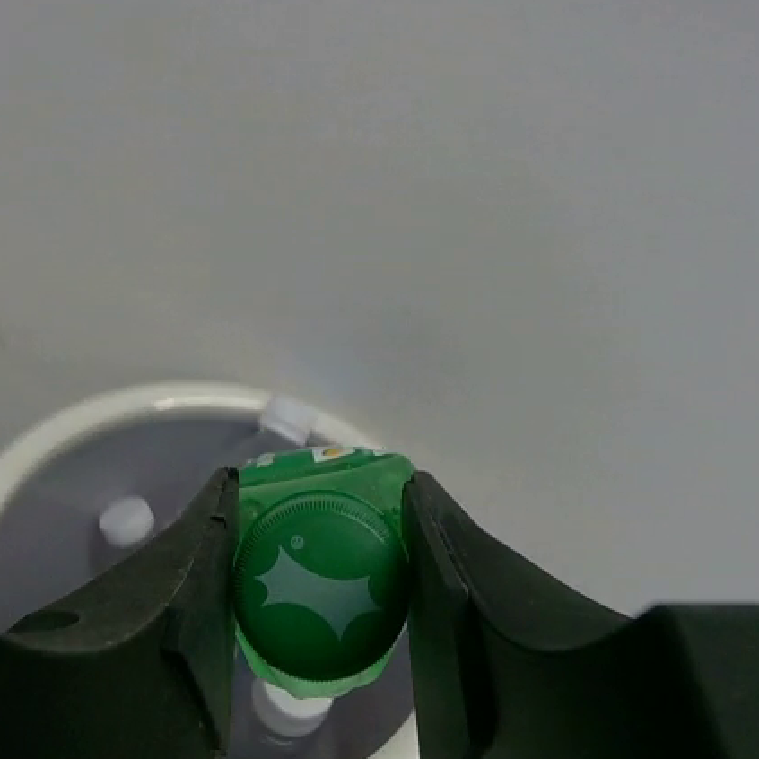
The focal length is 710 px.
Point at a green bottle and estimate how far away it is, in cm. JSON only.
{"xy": [322, 560], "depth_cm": 11.7}
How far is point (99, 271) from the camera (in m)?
0.479
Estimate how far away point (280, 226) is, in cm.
40.9
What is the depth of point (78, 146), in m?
0.444
